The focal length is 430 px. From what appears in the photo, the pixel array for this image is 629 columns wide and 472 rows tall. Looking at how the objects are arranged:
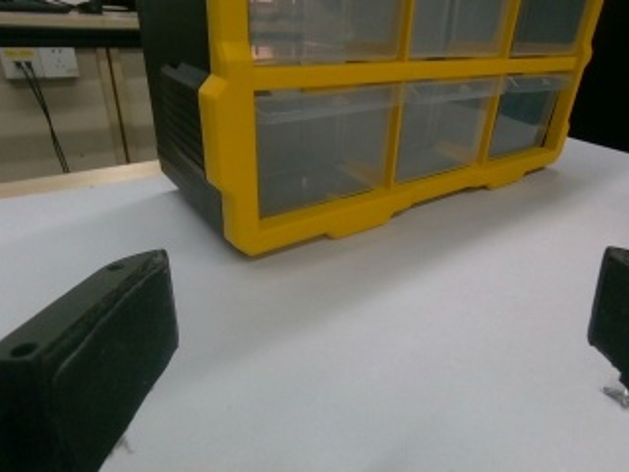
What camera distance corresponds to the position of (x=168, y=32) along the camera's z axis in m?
0.269

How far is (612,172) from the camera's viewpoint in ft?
1.514

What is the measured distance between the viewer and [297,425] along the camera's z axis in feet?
0.579

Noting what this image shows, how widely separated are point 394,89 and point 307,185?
8.8 centimetres

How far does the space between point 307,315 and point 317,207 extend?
0.090m

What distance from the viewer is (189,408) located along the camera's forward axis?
18.3 cm

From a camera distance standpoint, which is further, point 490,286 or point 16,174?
point 16,174

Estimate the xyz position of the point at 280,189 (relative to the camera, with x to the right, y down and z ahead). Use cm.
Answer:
(-2.2, -3.0, 28.0)

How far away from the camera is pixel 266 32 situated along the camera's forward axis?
23.3 cm

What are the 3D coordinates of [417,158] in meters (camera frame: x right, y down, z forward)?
(0.084, -0.063, 0.343)

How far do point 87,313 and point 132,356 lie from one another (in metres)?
0.013

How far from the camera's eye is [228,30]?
0.212 metres

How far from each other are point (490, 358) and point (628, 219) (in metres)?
0.251

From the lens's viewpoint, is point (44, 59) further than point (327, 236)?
Yes

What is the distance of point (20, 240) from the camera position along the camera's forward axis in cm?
29.6

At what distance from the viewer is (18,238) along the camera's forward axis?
0.981 ft

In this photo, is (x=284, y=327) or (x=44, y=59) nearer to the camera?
(x=284, y=327)

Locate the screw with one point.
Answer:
(622, 394)
